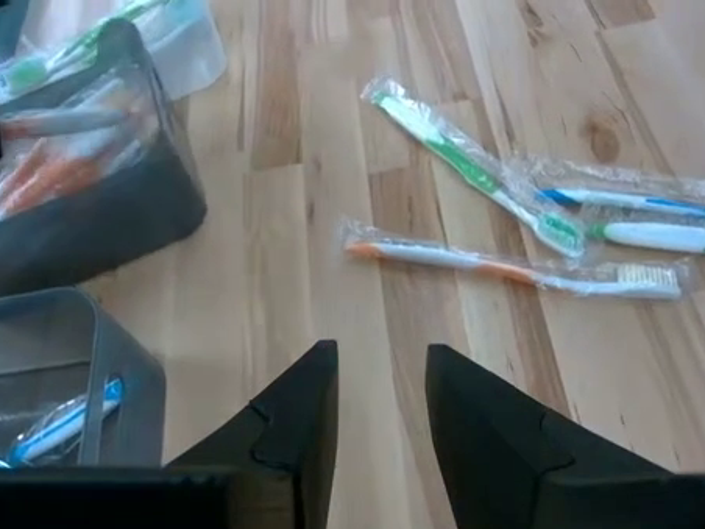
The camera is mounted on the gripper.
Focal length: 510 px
Q: How far left/right must the TCP travel to sit in line with the green-and-white toothbrush at pixel (556, 228)?
Options: left 12cm | right 12cm
A: right 12cm
Q: how far forward along the gripper's pointing direction is the green-and-white toothbrush at pixel (556, 228) relative to the finger tips
Options: 20cm | 36cm
A: 20cm
